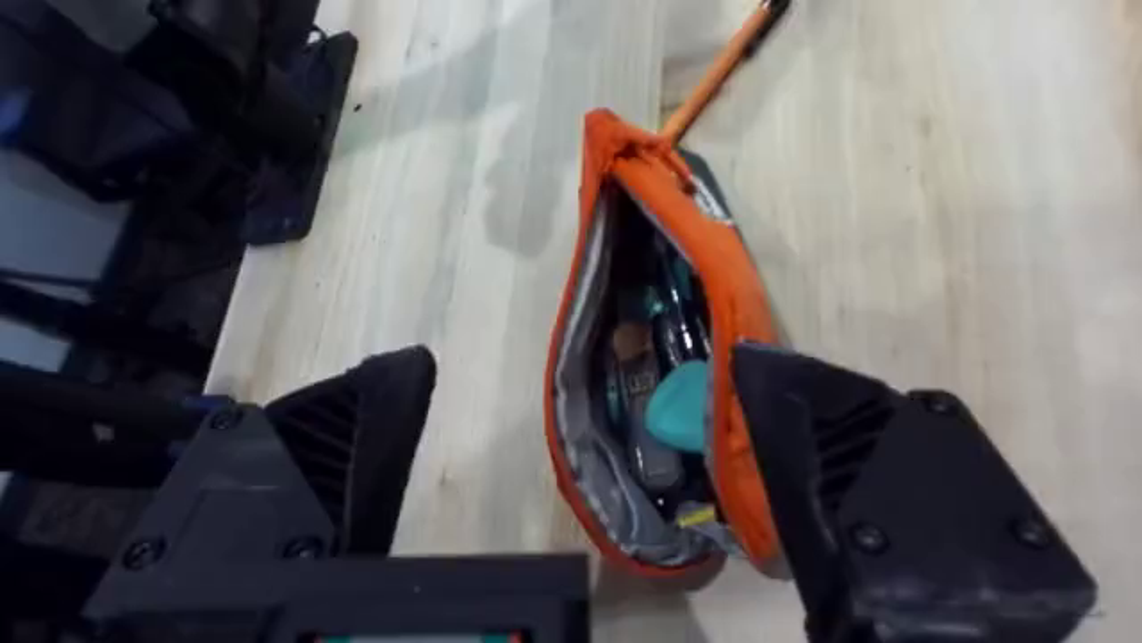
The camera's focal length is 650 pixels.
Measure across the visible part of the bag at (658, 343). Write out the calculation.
Real size ~ 19.8 cm
Edge pixels: (653, 135), (664, 574)
Apparent size = sqrt((664 - 653)**2 + (574 - 135)**2) = 439 px
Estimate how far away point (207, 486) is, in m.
0.121
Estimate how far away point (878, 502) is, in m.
0.115
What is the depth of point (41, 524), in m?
1.942
